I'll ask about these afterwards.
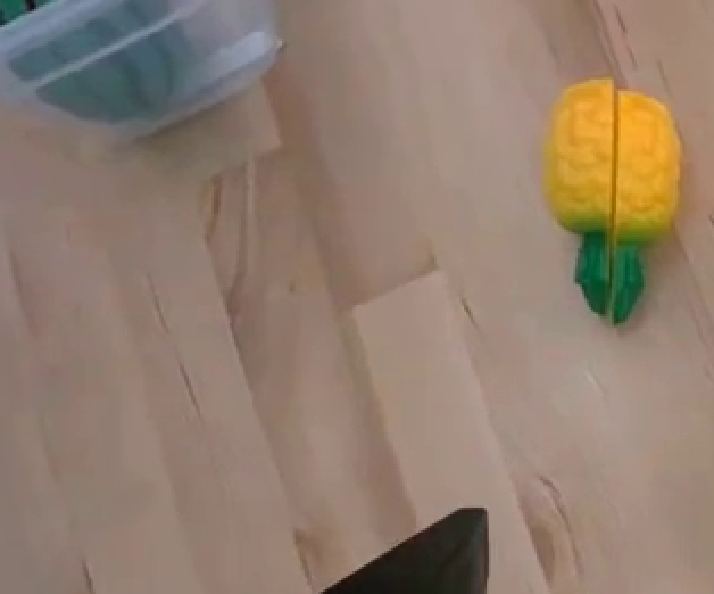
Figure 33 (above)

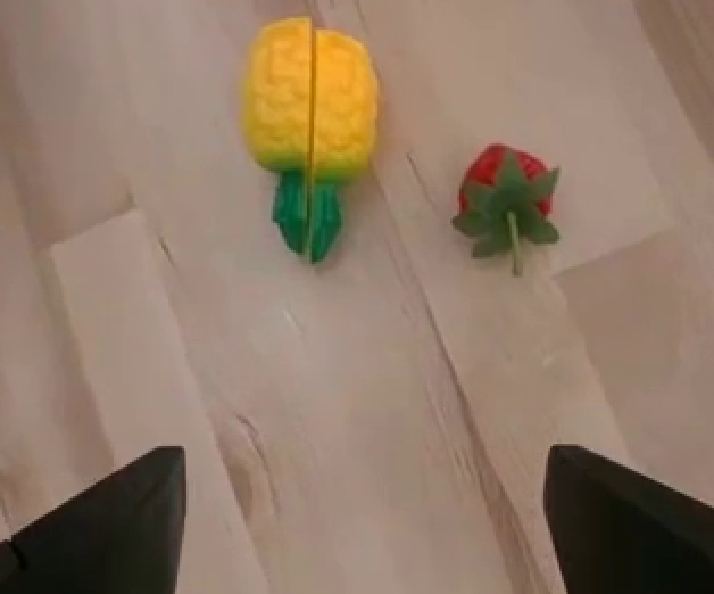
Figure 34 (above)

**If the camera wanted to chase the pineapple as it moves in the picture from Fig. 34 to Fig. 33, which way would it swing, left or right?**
right

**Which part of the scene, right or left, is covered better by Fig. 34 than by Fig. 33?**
right

